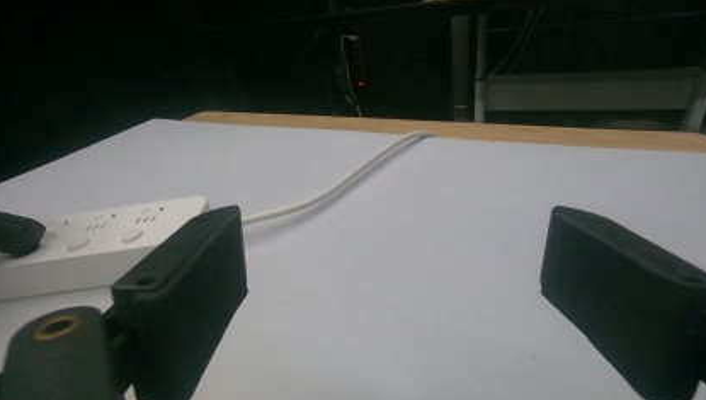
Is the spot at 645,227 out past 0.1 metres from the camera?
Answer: yes
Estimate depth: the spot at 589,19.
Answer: 1.600 metres
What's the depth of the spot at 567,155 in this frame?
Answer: 0.344 metres
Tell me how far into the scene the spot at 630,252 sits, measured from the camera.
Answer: 0.074 metres
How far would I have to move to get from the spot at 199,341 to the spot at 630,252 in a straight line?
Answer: 0.088 metres
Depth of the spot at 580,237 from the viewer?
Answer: 0.085 metres
